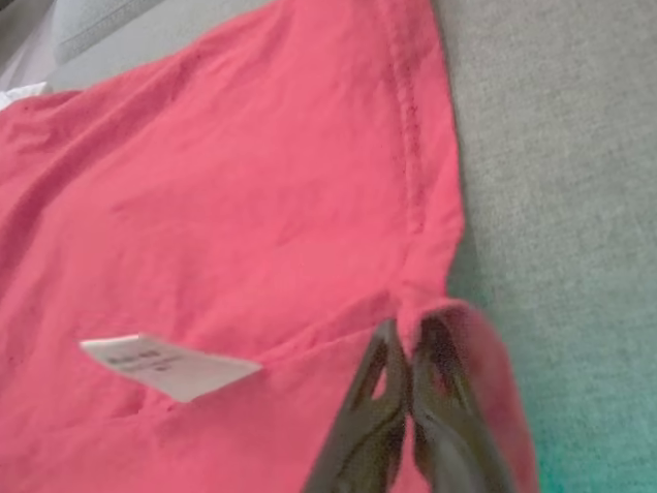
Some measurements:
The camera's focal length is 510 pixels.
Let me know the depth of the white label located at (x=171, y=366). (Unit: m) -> 0.138
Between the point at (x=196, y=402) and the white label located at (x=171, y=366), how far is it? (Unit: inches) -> 0.8
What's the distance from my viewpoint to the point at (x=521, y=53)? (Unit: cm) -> 16.0
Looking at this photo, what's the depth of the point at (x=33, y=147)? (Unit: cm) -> 29.2
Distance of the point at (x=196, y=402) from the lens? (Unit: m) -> 0.152
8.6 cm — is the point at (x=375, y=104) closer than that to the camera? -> No.
